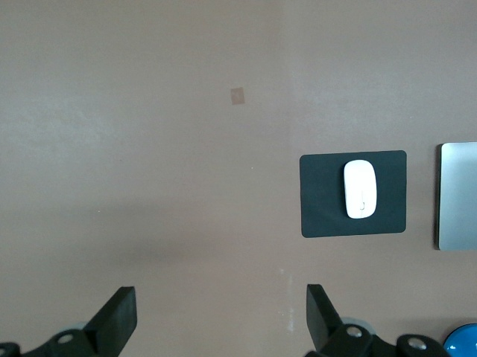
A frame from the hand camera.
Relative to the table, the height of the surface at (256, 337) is 0.0 cm.
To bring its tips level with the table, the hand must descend 39.2 cm.
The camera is 54.9 cm above the table.
